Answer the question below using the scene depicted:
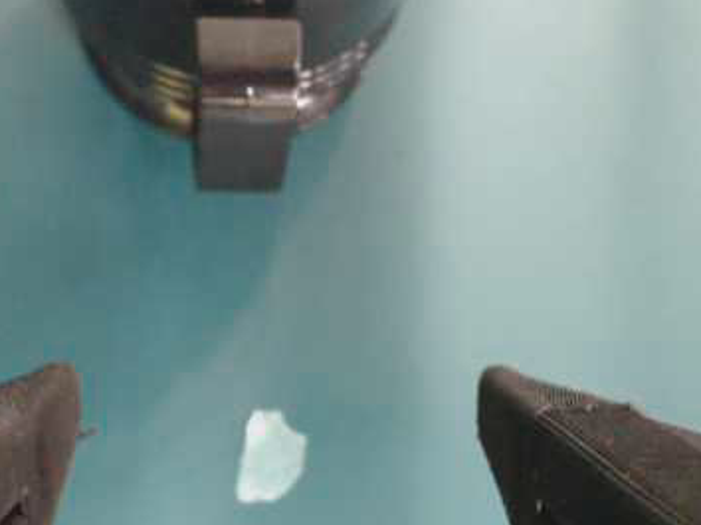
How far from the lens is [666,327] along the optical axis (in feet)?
0.86

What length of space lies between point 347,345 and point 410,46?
0.232 feet

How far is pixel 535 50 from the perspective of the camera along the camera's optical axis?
0.28 meters

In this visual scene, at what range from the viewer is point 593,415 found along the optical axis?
137mm

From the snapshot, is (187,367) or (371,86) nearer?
(187,367)

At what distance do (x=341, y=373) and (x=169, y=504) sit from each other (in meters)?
0.04

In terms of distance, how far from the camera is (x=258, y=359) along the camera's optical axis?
249 mm

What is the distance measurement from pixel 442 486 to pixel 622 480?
0.13m

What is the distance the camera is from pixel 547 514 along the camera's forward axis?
14.4 centimetres

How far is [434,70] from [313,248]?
0.05 metres

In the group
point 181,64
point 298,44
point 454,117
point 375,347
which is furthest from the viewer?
point 454,117

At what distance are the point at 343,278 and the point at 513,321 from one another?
0.118 feet

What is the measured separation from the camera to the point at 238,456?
242mm

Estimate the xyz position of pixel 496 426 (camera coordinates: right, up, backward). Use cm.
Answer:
(1.8, -2.1, -15.9)

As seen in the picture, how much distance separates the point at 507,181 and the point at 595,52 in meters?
0.04

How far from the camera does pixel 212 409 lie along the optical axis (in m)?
0.24

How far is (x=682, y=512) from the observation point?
0.351ft

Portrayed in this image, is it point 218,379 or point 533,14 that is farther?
point 533,14

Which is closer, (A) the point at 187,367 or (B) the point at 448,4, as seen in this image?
(A) the point at 187,367

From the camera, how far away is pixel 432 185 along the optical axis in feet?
0.88

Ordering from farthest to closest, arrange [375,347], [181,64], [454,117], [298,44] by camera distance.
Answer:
[454,117]
[375,347]
[181,64]
[298,44]

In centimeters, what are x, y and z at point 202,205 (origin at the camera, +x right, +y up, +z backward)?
(-3.0, 1.2, -26.0)

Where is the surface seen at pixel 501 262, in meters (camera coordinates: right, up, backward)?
(0.031, 0.000, -0.264)
